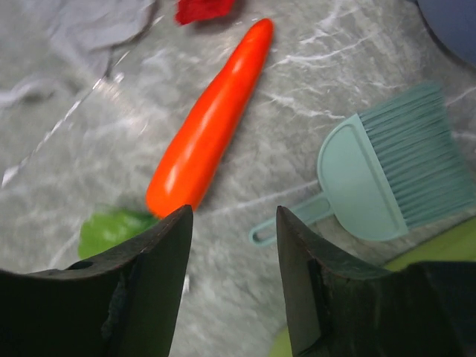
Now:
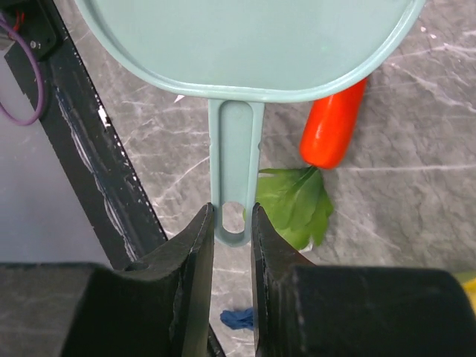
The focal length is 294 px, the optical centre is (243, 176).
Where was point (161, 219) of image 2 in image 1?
hidden
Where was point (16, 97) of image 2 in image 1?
out of view
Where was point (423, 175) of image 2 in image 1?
[309, 192]
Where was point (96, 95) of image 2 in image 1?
out of view
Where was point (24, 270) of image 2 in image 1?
on the gripper
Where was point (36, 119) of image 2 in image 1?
out of view
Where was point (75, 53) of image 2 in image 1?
out of view
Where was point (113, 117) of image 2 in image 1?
out of view
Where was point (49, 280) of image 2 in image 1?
on the gripper
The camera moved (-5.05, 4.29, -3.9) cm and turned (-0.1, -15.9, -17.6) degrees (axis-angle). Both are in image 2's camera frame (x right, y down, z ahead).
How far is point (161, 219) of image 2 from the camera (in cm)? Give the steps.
Same point in image 1: hidden, so can't triangulate
Estimated depth: about 39.7 cm
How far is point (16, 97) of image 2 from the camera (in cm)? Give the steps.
Same point in image 1: out of view, so can't triangulate
Estimated depth: about 45.0 cm
